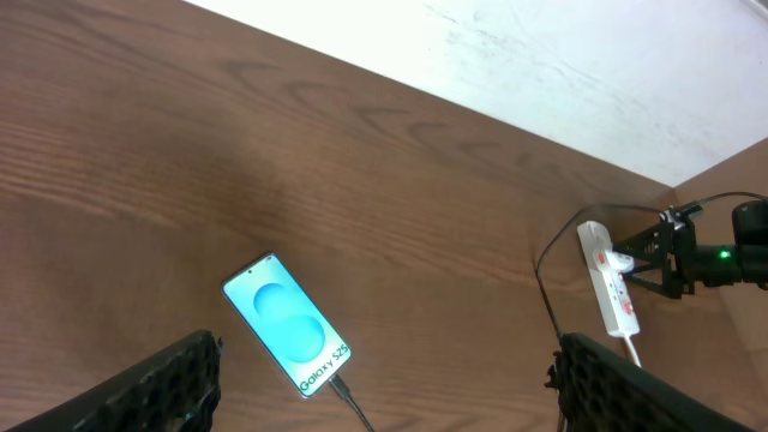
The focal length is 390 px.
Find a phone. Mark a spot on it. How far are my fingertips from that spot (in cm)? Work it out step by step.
Where the fingertips would meet: at (383, 354), depth ≈ 9.5 cm
Phone: at (310, 352), depth ≈ 40.5 cm
Ahead = object depth - fingertip depth = 40.5 - 9.5 = 31.0 cm
Right of the fingertips ≈ -7.9 cm
Down from the fingertips ≈ 10.7 cm
Distance = √(ahead² + right² + down²) = √(31.0² + (-7.9)² + 10.7²) = 33.7 cm
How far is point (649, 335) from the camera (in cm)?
69.1
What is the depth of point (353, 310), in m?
0.458
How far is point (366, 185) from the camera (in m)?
0.550
